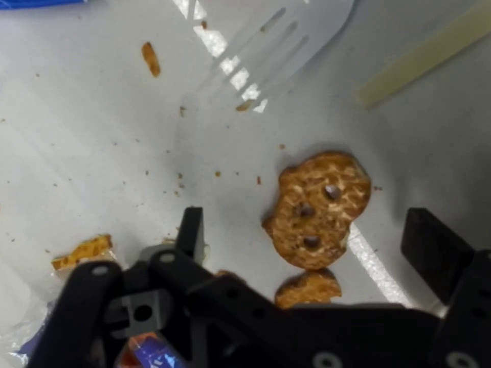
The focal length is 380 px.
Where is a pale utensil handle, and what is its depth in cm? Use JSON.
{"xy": [432, 51], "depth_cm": 14.3}
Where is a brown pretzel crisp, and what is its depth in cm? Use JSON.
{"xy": [321, 210], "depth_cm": 16.8}
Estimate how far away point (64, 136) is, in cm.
17.5
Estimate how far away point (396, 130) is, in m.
0.16
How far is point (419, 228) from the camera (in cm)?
14.6
